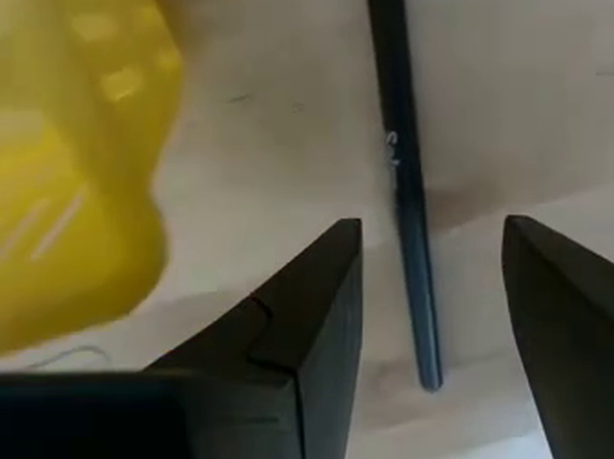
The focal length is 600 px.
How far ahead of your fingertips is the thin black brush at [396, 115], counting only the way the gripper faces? Approx. 0.016 metres.
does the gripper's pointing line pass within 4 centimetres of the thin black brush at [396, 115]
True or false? true
